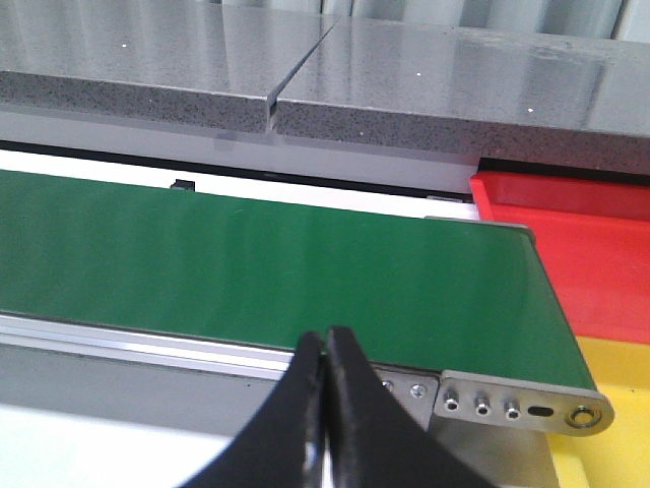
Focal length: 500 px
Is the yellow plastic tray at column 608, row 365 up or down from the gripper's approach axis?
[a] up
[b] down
b
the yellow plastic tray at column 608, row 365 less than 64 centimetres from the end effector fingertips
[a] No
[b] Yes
b
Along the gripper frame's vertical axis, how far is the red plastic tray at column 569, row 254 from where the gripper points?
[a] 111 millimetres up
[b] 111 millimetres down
b
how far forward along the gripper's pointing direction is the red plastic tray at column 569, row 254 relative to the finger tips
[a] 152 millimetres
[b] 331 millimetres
b
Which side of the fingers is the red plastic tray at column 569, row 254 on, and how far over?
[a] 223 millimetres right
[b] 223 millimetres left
a
